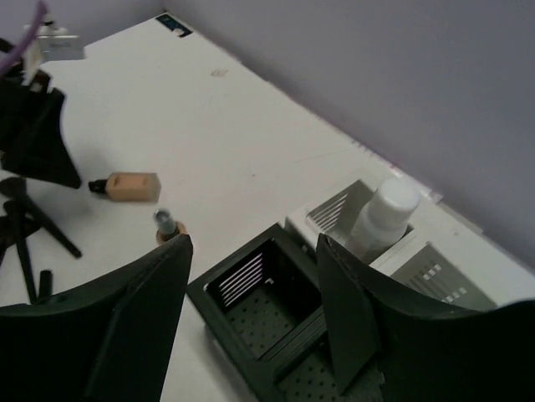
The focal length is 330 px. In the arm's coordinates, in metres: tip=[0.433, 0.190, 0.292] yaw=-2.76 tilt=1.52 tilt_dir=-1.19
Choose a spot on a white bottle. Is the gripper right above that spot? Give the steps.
White bottle: at (381, 222)
Where the gripper would land: (254, 358)
Offset right in the picture ~ 0.108 m
Offset up in the picture ~ 0.082 m
Picture right, in the arm's axes = (cos(yaw), sin(yaw)) = (cos(-2.76), sin(-2.76)) = (-0.928, -0.372)
Picture up, in the arm's axes = (-sin(yaw), cos(yaw)) = (0.372, -0.928)
Move = offset right * picture right + offset up * picture up = 0.108 * (-0.928, -0.372) + 0.082 * (0.372, -0.928) = (-0.070, -0.116) m
Target = tip + move = (0.433, 0.190) + (-0.070, -0.116) = (0.363, 0.074) m
Distance to move = sqrt((-0.070)**2 + (-0.116)**2) = 0.135 m
Lined up (within 0.02 m)? 0.135 >= 0.02, so no
